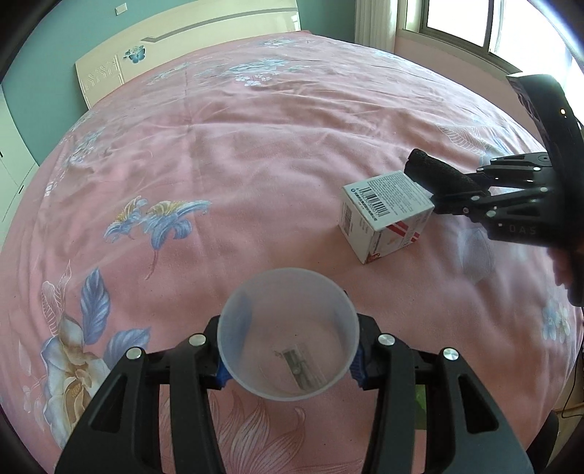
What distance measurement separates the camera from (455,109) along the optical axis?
0.308 meters

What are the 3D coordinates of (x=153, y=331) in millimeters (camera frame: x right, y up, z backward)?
(-107, -67, -134)

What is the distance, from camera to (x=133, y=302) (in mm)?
144

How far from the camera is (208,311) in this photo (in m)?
0.145

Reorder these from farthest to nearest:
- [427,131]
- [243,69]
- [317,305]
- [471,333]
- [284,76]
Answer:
[243,69], [284,76], [427,131], [471,333], [317,305]

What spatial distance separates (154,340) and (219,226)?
10.6cm

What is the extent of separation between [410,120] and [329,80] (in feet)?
0.699

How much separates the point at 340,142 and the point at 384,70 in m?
0.471

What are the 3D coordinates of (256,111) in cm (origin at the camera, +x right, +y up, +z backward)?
(-6.0, 20.6, -30.4)

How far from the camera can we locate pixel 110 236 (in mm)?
178

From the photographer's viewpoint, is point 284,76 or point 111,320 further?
point 284,76

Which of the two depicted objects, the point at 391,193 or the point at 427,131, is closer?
the point at 391,193

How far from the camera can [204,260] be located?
0.163 metres

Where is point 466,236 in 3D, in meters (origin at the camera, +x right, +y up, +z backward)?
(0.158, 0.005, -0.161)

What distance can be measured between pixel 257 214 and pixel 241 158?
0.086 metres

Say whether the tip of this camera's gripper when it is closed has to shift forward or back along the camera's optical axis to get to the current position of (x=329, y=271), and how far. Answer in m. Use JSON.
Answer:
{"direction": "forward", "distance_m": 0.028}

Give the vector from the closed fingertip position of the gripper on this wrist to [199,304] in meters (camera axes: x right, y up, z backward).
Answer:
(-0.068, -0.010, -0.017)

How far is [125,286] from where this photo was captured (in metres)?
0.148

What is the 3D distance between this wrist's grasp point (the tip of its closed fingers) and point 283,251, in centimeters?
4.7

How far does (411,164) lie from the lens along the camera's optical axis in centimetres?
16.6

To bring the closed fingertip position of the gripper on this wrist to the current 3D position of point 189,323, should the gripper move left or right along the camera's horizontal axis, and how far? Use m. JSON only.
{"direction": "left", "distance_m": 0.075}

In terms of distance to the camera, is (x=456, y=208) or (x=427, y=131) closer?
(x=456, y=208)

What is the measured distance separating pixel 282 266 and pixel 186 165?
175 mm

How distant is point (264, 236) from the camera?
0.174 m

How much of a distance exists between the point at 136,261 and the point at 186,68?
3.543 ft

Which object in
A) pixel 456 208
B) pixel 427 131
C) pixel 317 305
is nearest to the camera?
pixel 317 305

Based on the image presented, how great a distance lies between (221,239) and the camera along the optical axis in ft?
0.563
